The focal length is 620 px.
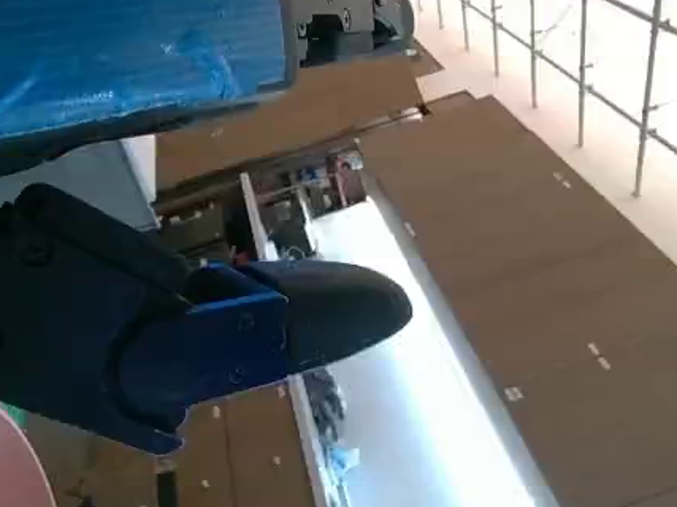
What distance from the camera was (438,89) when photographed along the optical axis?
175.96 inches

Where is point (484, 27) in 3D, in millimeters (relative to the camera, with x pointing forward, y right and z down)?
(4682, 1104, -1715)

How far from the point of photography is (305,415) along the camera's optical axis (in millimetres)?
2269

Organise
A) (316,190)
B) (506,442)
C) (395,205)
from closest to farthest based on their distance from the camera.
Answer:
(506,442) → (395,205) → (316,190)

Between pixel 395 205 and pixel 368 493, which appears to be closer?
pixel 368 493

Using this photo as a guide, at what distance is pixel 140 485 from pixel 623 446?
57.69 inches

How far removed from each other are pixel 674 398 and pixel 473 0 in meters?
3.586

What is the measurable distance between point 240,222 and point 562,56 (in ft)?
7.512

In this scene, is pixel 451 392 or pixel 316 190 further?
pixel 316 190

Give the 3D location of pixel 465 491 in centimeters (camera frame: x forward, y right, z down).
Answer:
(228.4, 44.4, 84.0)

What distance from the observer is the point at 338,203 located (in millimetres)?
4011

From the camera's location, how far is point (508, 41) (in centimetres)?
444.6

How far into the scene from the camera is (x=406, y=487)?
92.08 inches

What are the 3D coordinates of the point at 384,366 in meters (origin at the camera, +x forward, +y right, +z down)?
(2.779, 0.197, 0.492)

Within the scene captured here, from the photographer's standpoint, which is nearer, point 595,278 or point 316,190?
point 595,278

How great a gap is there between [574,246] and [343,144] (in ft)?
6.378

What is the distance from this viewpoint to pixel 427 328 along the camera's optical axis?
281.9cm

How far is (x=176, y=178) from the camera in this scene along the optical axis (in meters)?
4.177

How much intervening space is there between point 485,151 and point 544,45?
126.4 centimetres

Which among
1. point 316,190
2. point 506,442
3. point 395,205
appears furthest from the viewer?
point 316,190

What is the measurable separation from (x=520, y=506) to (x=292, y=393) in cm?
85.8

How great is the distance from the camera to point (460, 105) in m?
3.720

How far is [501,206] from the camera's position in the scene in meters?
2.924
